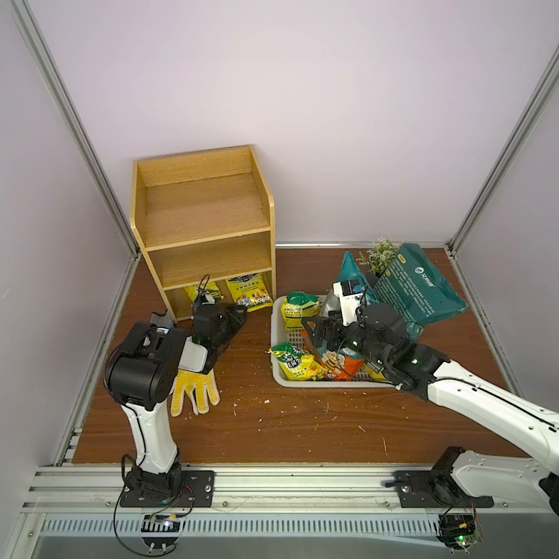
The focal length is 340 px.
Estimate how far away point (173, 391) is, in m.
0.90
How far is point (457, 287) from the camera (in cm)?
115.3
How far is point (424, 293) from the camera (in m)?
0.76
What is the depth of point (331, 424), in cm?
84.2
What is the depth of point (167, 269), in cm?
95.3
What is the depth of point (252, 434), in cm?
82.9
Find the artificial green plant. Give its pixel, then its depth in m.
(378, 258), 0.968 m
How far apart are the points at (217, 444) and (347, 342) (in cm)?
42.3
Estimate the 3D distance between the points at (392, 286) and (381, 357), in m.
0.26
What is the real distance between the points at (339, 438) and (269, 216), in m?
0.56
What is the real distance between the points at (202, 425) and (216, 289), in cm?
39.3
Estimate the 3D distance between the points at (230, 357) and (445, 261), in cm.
82.2
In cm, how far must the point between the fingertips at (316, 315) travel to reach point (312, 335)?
7.8
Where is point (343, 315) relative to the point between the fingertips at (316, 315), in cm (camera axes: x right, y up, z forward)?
4.1, 1.2, -9.2
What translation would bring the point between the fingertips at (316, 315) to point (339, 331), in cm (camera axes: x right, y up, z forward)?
3.4, -2.2, -9.4
